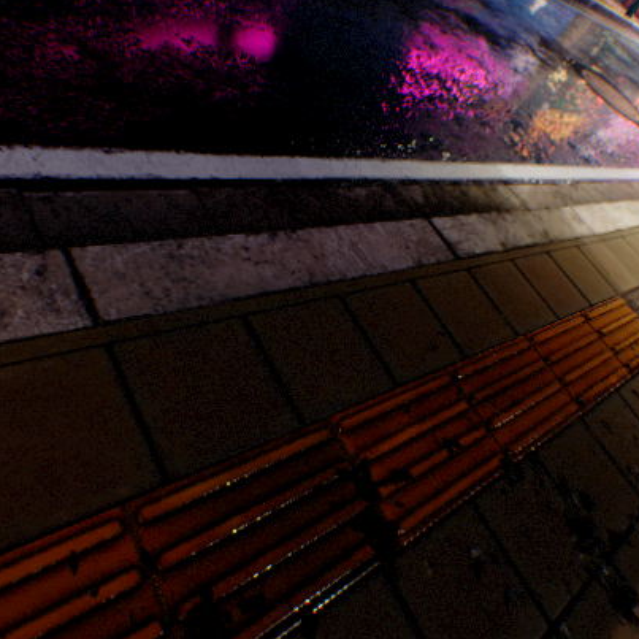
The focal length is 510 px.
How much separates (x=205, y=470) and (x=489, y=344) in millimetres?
1118

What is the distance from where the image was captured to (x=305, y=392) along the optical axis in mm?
1257

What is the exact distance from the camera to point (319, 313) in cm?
145

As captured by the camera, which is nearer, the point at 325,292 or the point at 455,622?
the point at 455,622

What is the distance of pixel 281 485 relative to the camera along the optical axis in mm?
1078

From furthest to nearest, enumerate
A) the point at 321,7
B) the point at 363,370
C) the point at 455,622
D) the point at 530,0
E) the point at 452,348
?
the point at 530,0
the point at 321,7
the point at 452,348
the point at 363,370
the point at 455,622

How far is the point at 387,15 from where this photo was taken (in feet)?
13.8

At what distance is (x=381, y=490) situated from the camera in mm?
1177

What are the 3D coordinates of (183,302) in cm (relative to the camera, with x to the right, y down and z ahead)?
(-33, -4, 124)

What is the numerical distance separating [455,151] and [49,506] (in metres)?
3.01

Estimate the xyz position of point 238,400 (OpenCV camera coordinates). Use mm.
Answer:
(-183, 185, 1156)

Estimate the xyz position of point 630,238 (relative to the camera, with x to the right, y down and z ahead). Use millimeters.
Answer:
(1946, -504, 3150)

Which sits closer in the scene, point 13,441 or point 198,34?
point 13,441

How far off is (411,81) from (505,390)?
2695mm

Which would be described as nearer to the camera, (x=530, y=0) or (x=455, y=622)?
(x=455, y=622)

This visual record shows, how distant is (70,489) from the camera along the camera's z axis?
893 millimetres

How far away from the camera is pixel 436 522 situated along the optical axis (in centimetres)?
121

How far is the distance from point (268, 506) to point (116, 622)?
33cm

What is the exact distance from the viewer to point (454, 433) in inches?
55.6

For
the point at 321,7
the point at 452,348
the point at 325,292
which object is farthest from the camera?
the point at 321,7

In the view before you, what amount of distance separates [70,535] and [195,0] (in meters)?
2.77

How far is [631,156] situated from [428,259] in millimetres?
4931

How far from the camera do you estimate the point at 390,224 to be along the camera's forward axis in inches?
75.1
